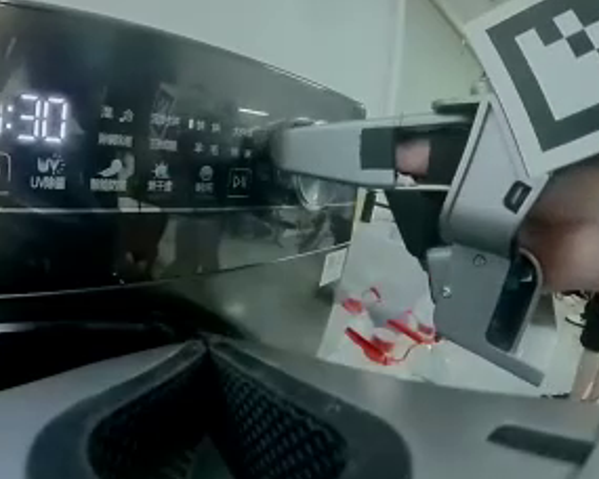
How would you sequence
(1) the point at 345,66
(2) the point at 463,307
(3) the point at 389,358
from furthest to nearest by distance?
(1) the point at 345,66 → (3) the point at 389,358 → (2) the point at 463,307

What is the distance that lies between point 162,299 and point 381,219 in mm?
1704

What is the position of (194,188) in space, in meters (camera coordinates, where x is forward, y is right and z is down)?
(0.166, -0.057, -0.028)

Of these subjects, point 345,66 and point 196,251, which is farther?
point 345,66

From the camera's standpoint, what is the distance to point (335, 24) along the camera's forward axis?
4.154 ft

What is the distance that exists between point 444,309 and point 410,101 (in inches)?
96.56

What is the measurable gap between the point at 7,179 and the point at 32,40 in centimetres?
6.1

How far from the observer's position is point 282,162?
19.0 cm

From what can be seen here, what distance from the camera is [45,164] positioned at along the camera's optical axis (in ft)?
0.336

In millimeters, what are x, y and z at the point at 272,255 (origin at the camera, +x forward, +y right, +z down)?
(237, -20, 12)

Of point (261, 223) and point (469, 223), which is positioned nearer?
point (469, 223)

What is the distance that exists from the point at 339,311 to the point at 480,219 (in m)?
1.060

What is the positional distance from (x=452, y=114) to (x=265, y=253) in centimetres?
14.8

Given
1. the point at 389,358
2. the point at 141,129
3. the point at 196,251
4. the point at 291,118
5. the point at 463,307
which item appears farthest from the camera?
the point at 389,358

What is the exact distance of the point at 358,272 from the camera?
1457mm

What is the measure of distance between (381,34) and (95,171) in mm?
1869

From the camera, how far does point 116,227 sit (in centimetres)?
13.7

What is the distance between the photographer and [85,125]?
11.1 centimetres

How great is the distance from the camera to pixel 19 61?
0.266 ft

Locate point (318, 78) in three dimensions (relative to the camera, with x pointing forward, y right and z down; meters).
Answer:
(1.285, 0.109, -0.678)

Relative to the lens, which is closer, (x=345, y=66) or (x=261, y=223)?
(x=261, y=223)

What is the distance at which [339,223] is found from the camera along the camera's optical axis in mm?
303

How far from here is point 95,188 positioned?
123 millimetres
